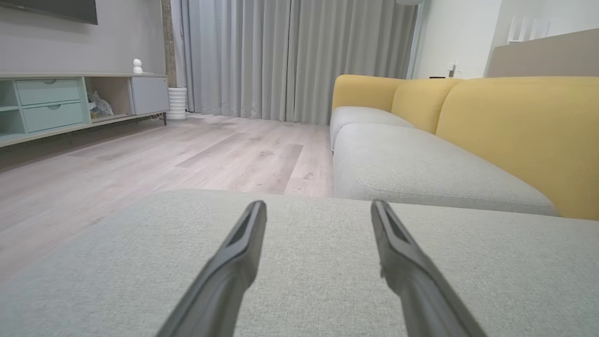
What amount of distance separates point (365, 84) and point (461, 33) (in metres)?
0.94

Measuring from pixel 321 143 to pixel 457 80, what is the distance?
1.30m

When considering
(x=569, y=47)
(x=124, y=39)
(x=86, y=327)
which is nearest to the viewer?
(x=86, y=327)

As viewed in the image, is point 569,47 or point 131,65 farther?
point 131,65

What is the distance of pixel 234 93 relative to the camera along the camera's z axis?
372.6 centimetres

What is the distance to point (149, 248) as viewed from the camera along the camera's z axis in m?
0.32

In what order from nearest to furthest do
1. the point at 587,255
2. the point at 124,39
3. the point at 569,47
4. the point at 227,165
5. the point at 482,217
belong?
the point at 587,255 → the point at 482,217 → the point at 569,47 → the point at 227,165 → the point at 124,39

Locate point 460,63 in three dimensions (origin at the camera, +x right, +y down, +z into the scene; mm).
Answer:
(1233, -810, 2017)

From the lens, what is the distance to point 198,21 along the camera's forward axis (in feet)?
11.61

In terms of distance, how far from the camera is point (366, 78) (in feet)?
9.04

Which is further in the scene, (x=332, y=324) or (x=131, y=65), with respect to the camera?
(x=131, y=65)

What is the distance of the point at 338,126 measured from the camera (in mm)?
1823

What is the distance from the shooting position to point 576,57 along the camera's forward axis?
100.3cm

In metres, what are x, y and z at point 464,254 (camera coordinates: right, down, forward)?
(0.204, 0.106, 0.312)

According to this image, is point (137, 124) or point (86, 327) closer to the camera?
point (86, 327)

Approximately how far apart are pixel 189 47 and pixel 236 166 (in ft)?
8.63

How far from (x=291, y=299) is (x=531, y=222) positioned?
0.45 m

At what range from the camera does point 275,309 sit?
232 millimetres

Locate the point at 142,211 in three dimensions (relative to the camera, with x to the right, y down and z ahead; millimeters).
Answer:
(-239, 67, 417)

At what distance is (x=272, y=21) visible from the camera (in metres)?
3.45

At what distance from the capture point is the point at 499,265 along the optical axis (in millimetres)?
293

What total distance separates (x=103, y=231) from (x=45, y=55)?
7.618ft

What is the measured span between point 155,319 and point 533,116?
1.12 meters
